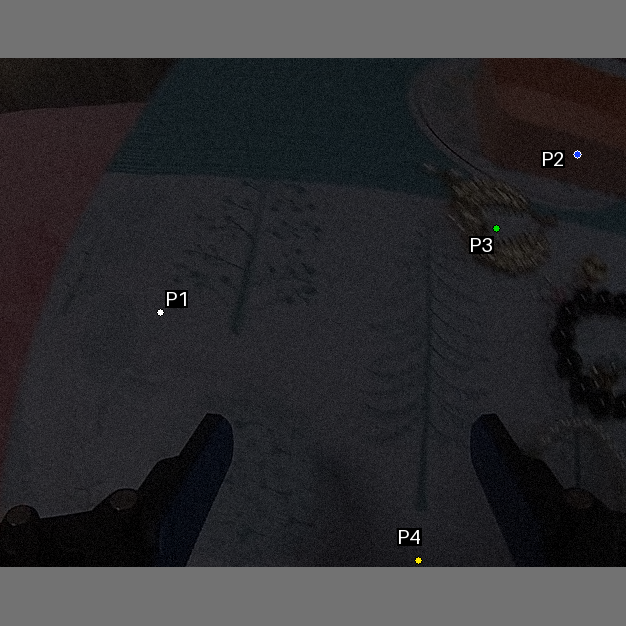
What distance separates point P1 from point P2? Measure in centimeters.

28.8 cm.

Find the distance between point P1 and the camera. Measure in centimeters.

21.3 cm.

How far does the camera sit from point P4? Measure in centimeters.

15.1 cm.

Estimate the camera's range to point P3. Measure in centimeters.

22.5 cm.

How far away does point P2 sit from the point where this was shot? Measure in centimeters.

21.4 cm.

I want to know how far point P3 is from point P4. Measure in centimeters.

19.4 cm.

